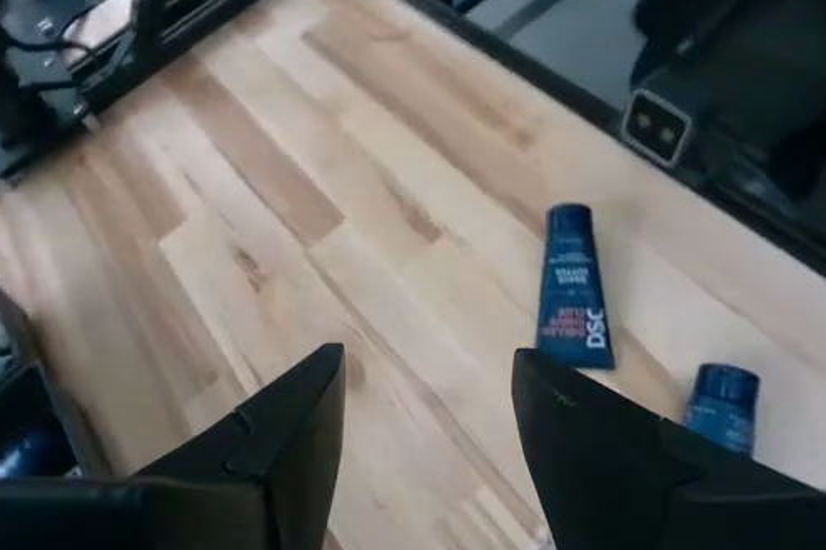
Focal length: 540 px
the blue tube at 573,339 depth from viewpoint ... 32.4 cm
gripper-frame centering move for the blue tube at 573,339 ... 10.4 cm right, 8.5 cm down
